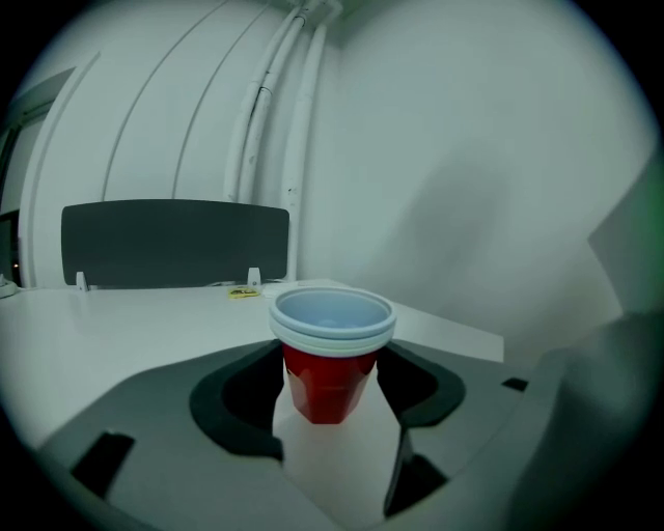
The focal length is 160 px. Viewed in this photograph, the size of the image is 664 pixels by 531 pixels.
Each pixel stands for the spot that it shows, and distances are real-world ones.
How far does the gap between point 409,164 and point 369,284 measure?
0.461 metres

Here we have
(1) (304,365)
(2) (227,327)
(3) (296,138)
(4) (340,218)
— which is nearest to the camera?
(1) (304,365)

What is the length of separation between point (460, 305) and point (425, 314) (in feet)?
0.435

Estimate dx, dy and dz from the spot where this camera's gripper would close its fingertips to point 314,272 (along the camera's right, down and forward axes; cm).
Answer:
(-8.3, -1.7, 64.5)

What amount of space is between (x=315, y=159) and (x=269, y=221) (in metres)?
0.449

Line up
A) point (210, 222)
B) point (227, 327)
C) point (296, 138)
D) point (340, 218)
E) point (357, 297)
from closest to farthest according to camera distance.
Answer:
point (357, 297) → point (227, 327) → point (210, 222) → point (296, 138) → point (340, 218)

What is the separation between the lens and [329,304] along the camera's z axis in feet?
0.328

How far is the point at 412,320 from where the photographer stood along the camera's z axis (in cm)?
29.7

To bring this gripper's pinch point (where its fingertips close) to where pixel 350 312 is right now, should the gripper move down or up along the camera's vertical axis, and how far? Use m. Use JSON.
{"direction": "up", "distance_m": 0.022}

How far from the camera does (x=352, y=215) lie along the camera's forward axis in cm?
67.3

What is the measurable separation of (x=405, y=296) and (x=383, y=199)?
13.95 inches

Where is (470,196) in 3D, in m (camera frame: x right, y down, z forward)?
(0.370, -0.181, 0.315)

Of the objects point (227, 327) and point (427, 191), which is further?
point (427, 191)

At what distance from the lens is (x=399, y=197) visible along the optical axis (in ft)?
1.601

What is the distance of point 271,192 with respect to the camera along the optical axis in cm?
57.3

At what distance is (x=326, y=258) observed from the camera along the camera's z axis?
776mm

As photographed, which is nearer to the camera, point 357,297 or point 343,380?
point 343,380

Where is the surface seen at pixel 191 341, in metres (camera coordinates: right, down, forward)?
(-0.202, 0.113, 0.171)

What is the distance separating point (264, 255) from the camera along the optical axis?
0.480 m

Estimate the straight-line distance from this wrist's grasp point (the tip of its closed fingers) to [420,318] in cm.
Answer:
27.7

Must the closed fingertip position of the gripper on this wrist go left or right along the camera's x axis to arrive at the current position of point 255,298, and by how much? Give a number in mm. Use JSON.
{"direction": "left", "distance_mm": 196}

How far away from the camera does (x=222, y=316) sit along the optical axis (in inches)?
10.22

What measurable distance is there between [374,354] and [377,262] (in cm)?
52.9

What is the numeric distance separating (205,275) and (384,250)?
1.922 ft

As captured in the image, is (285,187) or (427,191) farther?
(285,187)

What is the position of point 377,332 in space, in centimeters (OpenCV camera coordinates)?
(2.1, 3.0, 6.6)

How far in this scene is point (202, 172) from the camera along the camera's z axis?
0.416 metres
